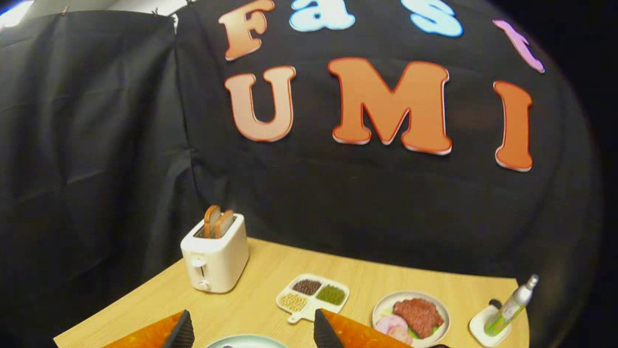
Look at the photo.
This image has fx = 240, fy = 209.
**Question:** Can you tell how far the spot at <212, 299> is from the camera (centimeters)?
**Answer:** 52.4

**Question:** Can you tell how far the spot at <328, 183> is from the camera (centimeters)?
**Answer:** 83.2

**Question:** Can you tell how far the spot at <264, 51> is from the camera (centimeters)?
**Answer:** 80.1

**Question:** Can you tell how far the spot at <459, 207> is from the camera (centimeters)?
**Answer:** 65.4

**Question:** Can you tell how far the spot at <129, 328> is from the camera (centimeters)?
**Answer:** 33.7

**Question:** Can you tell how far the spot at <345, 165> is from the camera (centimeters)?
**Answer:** 79.6

